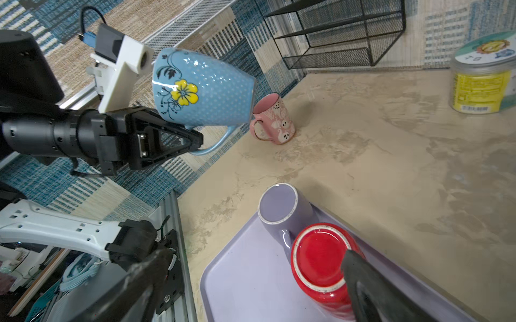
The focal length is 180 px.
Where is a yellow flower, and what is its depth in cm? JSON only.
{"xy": [185, 93], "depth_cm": 19.3}
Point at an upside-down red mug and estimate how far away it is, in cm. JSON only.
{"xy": [318, 259], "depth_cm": 21.3}
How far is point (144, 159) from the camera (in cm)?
22.6
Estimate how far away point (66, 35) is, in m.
0.473
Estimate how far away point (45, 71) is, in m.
0.189
